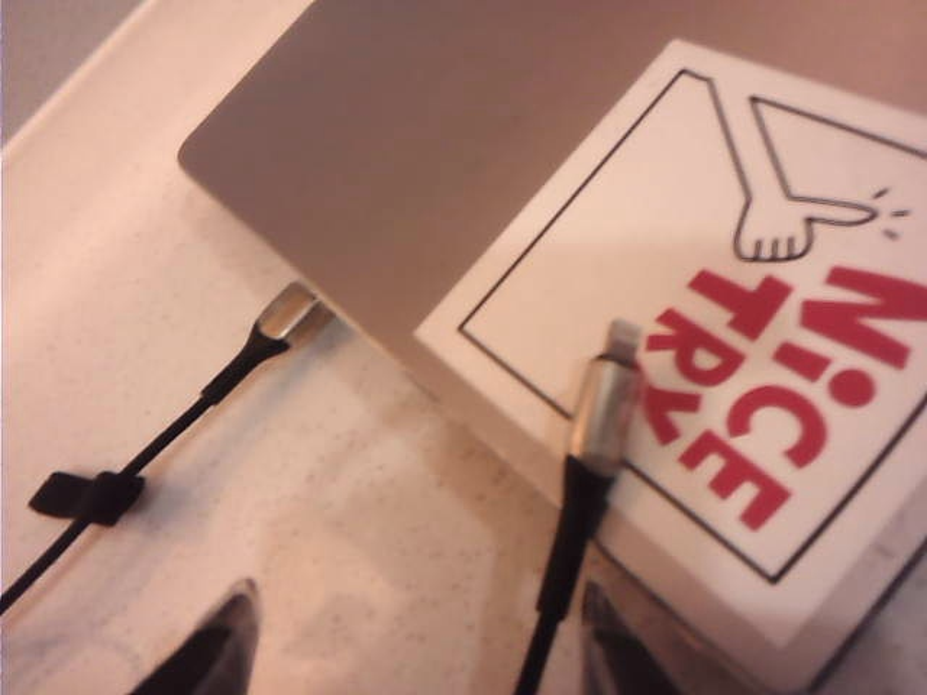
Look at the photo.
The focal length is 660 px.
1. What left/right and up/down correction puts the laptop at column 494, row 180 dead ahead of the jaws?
Approximately 1.3 cm right and 3.8 cm up.
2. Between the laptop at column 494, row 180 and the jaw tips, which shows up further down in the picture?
In the picture, the jaw tips appear further down.
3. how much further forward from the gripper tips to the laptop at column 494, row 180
Estimated 9.3 cm.
